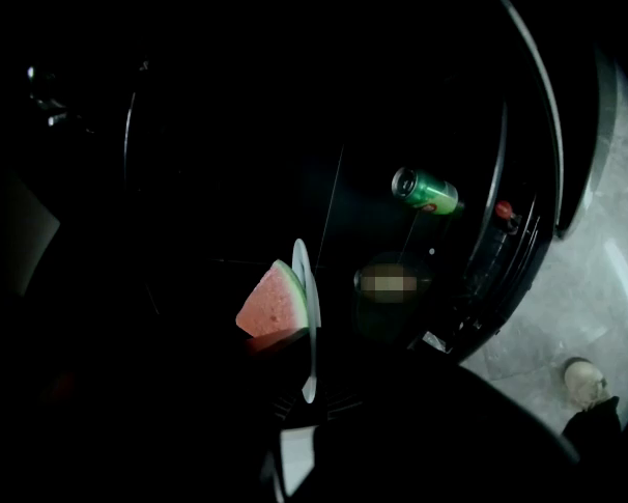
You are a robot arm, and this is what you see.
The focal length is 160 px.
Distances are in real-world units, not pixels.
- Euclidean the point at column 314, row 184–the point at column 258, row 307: 24.5 cm
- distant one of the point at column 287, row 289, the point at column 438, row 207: the point at column 438, row 207
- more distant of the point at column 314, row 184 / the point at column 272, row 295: the point at column 314, row 184
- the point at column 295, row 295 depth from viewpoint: 13.2 cm
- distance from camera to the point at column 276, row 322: 13.3 cm
